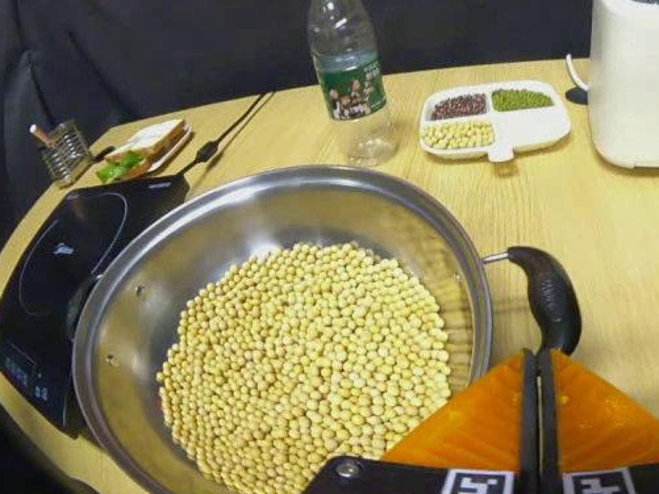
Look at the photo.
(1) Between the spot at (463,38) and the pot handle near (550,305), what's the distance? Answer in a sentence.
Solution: A string stretched from the spot at (463,38) to the pot handle near (550,305) would measure 59 centimetres.
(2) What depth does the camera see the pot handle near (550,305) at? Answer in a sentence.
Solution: Along the camera's viewing axis, the pot handle near (550,305) is 15 centimetres out.
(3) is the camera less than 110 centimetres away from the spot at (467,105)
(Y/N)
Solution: Y
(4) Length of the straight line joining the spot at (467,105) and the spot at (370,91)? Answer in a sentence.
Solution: From the spot at (467,105) to the spot at (370,91) it is 14 centimetres.
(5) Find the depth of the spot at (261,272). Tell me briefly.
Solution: The camera depth at the spot at (261,272) is 32 centimetres.
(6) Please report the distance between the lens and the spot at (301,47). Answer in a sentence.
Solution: The camera is separated from the spot at (301,47) by 65 centimetres.
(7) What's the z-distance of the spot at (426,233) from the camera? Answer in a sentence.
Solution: From where the picture was taken, the spot at (426,233) is about 24 centimetres away.
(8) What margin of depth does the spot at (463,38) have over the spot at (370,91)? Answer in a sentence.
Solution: From the viewpoint, the spot at (463,38) is farther than the spot at (370,91) by approximately 21 centimetres.
